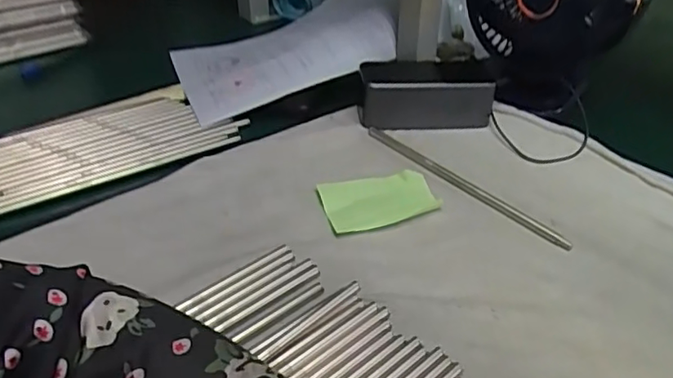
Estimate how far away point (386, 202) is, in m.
0.473
